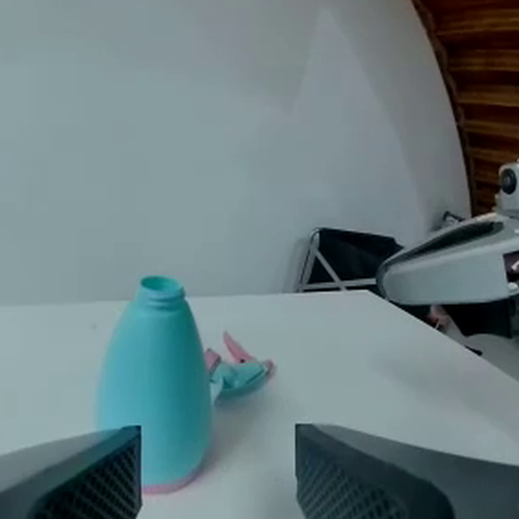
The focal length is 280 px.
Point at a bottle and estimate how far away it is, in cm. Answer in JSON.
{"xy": [153, 382], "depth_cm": 13.6}
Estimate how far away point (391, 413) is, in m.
0.272
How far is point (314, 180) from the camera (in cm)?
126.5
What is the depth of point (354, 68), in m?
1.085
